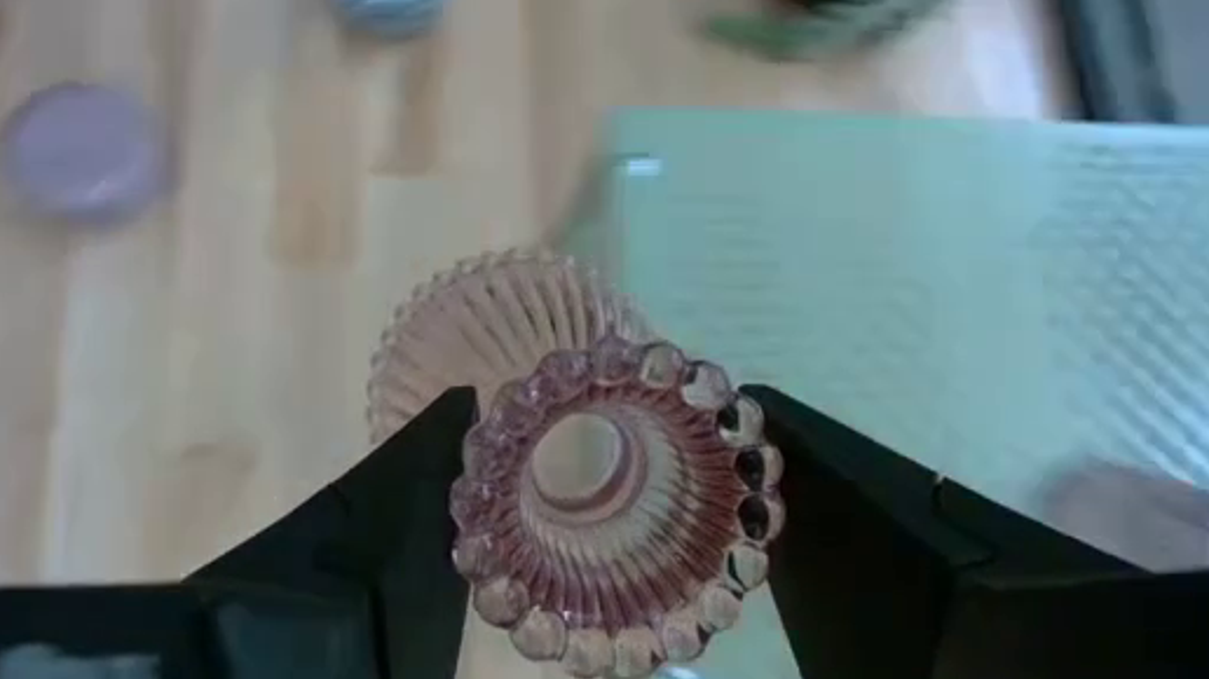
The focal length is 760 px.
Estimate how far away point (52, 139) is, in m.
0.34
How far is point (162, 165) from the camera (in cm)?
38.3
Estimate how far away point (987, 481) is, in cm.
27.2
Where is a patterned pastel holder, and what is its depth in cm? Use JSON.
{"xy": [615, 499], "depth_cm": 9.6}
